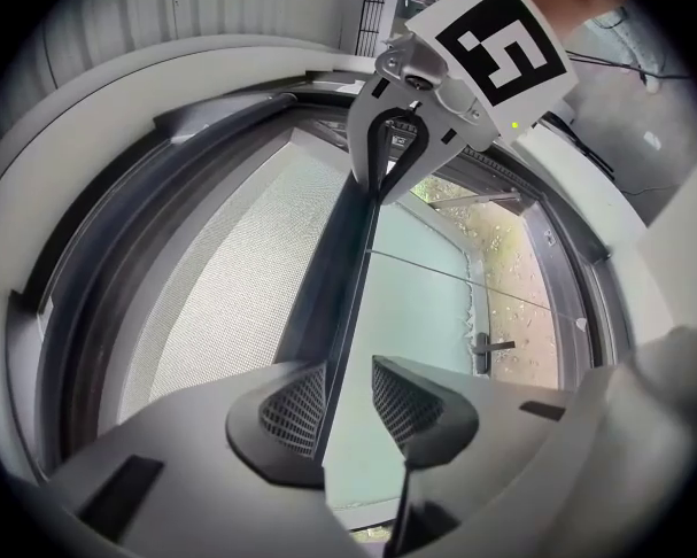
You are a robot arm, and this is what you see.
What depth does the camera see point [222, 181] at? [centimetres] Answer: 22.9 cm
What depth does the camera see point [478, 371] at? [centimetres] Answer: 40.2 cm
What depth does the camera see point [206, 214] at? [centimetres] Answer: 23.1 cm
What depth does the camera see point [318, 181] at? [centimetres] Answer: 39.5 cm
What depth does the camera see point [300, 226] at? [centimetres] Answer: 33.1 cm
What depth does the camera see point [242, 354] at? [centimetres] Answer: 21.9 cm
